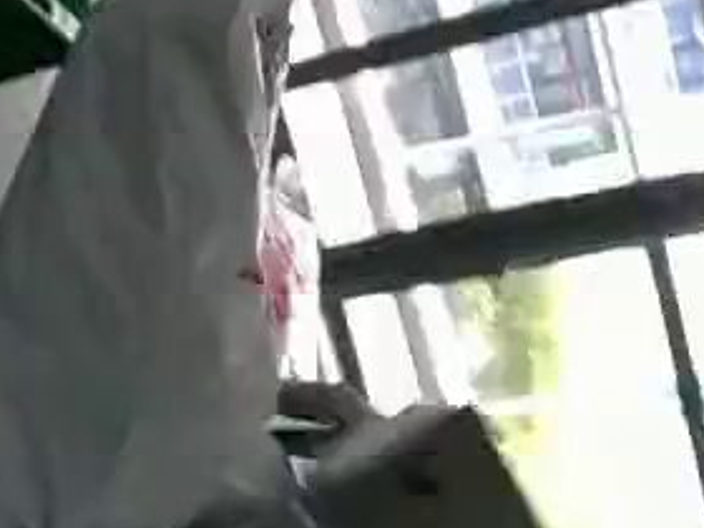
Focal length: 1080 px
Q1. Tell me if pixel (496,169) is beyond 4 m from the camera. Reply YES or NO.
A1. NO

